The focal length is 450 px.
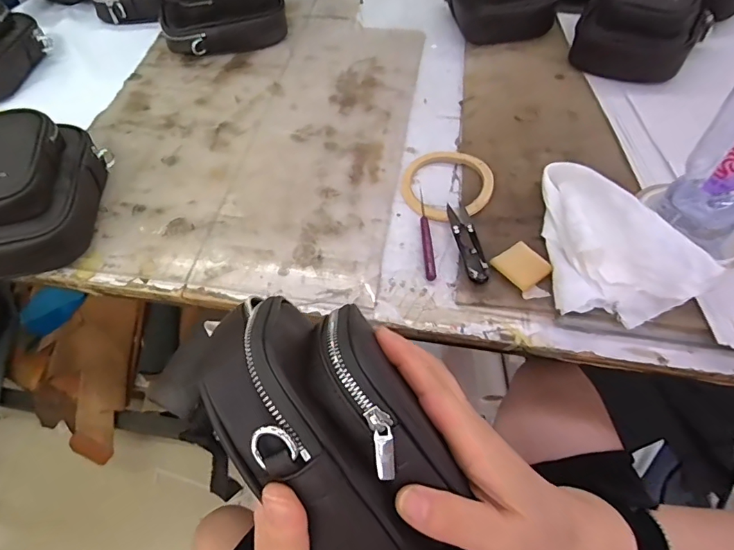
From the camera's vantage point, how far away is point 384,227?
17.76 inches

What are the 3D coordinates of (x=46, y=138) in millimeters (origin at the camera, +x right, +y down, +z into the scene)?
(-296, -126, 392)

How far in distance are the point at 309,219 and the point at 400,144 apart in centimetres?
15.9

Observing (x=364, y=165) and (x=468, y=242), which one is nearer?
(x=468, y=242)

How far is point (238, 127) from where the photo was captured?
533 millimetres

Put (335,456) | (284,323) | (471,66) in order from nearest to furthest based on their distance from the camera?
(335,456), (284,323), (471,66)

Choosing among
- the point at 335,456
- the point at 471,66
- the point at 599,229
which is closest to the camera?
the point at 335,456

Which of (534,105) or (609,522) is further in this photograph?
(534,105)

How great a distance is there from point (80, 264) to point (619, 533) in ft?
1.53

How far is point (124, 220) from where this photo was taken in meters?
0.44

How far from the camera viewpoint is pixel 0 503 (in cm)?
98.7

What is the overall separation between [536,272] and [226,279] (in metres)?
0.28

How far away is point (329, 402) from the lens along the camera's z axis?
8.73 inches

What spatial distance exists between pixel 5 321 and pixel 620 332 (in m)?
1.27

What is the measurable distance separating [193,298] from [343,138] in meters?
0.26

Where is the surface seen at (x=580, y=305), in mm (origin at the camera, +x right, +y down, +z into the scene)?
(170, 25, 376)

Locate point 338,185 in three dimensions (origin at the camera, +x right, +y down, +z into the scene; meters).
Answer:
(-0.032, -0.095, 0.477)

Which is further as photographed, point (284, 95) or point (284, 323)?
point (284, 95)

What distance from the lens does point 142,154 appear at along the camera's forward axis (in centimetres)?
50.5

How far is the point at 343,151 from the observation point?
512 millimetres

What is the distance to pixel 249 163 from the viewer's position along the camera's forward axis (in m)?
0.50

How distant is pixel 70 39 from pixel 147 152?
0.33 meters

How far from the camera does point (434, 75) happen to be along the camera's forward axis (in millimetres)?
613
